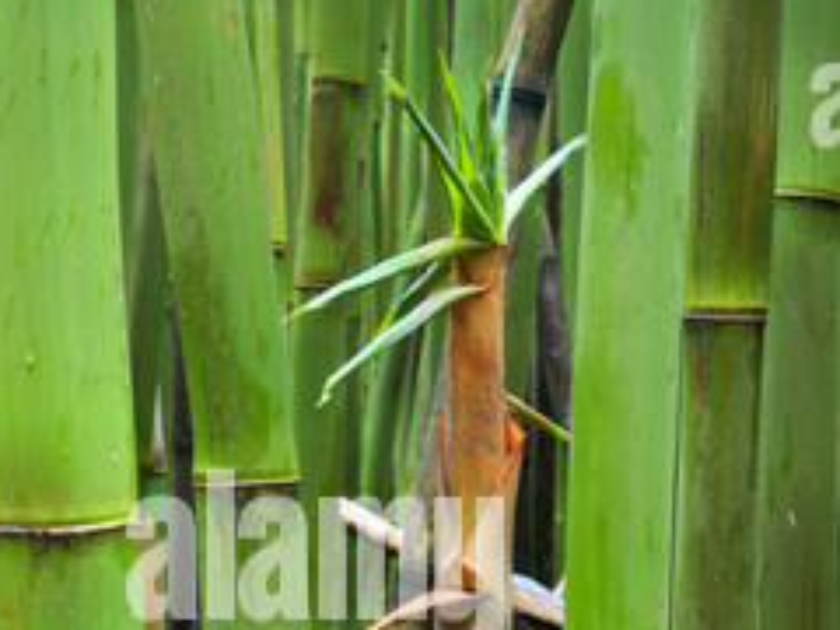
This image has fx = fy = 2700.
Of the point at (722, 603) and the bamboo leaf @ (390, 271), the one sitting further away is the point at (722, 603).
In this photo, of the point at (64, 393) and the point at (649, 414), the one closer to the camera is the point at (64, 393).
Measured in 3D, the distance from the bamboo leaf @ (390, 271) to the point at (649, 414) is 0.3 m.
The actual distance between the point at (64, 393) and the point at (722, 603) is close to 0.7 m.
From the lens, the point at (638, 68) is about 1.5 m away.
